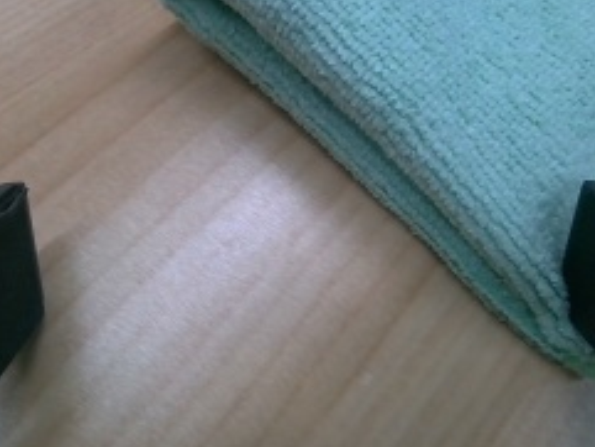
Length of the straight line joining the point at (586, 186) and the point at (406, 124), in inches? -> 1.1in
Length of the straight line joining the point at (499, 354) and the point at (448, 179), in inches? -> 1.4in
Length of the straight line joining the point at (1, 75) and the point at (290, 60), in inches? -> 2.5in
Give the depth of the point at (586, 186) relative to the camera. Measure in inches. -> 3.3in
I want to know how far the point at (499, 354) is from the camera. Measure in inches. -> 3.9in
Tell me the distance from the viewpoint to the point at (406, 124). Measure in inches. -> 3.5in
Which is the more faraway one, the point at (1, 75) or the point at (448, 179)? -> the point at (1, 75)
